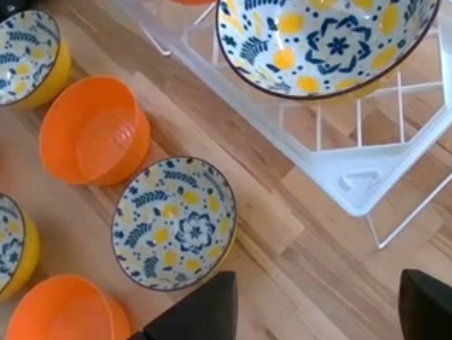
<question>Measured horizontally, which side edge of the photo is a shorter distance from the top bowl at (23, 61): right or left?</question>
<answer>left</answer>
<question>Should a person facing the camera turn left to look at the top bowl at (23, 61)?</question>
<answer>no</answer>
